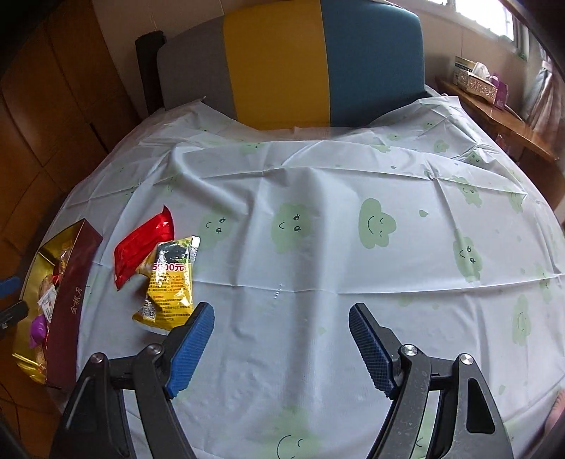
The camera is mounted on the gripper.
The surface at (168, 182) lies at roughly 31.9 centimetres from the camera.
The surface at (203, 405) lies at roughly 14.4 centimetres from the camera.
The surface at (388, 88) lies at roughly 55.3 centimetres from the camera.
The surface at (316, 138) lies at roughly 65.5 centimetres from the camera.
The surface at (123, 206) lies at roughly 31.9 centimetres from the camera.
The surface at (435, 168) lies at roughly 25.9 centimetres from the camera.
